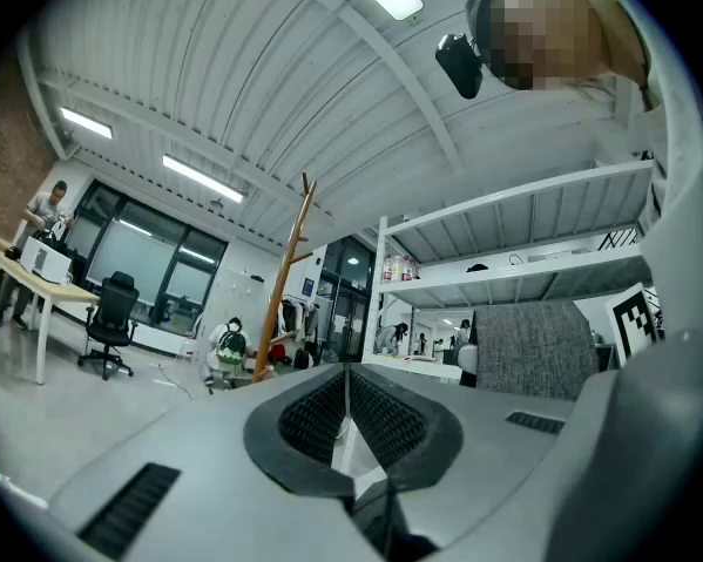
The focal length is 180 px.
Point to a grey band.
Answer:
(529, 349)

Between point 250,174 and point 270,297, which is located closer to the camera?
point 250,174

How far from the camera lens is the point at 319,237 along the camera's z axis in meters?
3.168

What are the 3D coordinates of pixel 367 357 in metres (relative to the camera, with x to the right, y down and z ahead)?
(0.095, 0.439, 0.971)

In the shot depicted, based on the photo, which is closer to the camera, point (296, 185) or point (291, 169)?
point (291, 169)

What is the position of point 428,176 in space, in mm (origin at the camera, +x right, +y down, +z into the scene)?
(919, -1231, 1824)

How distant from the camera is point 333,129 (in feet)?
4.822

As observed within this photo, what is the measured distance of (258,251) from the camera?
11.965 feet

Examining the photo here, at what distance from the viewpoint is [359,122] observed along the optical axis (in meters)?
1.377

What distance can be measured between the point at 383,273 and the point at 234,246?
11.388 ft

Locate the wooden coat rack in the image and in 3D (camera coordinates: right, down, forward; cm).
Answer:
(284,278), at (-22.7, -0.8, 57.9)

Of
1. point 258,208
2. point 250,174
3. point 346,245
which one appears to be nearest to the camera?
point 250,174

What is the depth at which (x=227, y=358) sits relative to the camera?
1886 mm

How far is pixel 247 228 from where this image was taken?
343.5 centimetres

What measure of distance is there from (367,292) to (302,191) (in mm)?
4234

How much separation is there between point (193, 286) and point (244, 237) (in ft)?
4.978

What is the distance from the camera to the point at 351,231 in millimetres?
2844

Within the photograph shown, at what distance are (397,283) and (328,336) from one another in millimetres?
4079

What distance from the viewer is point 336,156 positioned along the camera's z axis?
1784 mm
